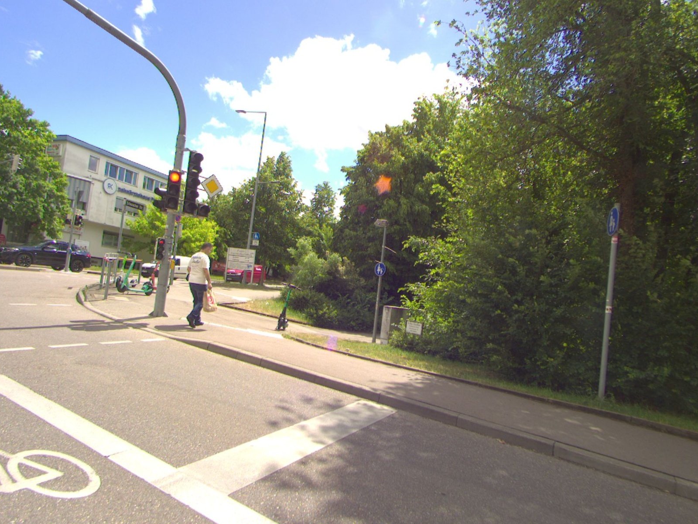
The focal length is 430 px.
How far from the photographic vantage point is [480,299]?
26.8ft

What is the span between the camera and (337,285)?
822 inches

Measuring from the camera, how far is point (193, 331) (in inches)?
330

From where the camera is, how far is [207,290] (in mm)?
8699

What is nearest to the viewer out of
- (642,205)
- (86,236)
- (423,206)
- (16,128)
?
(642,205)

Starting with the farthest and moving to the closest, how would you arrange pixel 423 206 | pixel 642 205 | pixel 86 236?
pixel 86 236 → pixel 423 206 → pixel 642 205

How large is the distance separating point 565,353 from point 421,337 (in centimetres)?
465

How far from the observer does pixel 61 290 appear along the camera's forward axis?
41.6 ft

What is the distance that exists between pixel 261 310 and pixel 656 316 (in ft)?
43.4

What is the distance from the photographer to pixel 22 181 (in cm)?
2881

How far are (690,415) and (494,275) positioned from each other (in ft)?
12.2

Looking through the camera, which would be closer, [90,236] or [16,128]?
[16,128]

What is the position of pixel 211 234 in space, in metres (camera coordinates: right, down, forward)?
(-14.53, -2.76, 45.29)

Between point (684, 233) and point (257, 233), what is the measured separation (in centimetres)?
2054

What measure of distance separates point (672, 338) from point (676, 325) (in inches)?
25.5

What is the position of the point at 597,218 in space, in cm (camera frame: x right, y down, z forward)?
(418, -70, 733)

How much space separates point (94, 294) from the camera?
1176 cm

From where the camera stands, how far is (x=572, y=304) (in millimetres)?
7346

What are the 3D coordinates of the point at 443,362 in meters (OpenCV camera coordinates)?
(2.21, 2.25, 10.03)

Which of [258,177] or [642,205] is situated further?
[258,177]

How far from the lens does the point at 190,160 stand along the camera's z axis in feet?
31.4

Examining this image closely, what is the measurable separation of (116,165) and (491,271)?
43882 millimetres

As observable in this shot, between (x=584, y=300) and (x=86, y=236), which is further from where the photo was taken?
(x=86, y=236)
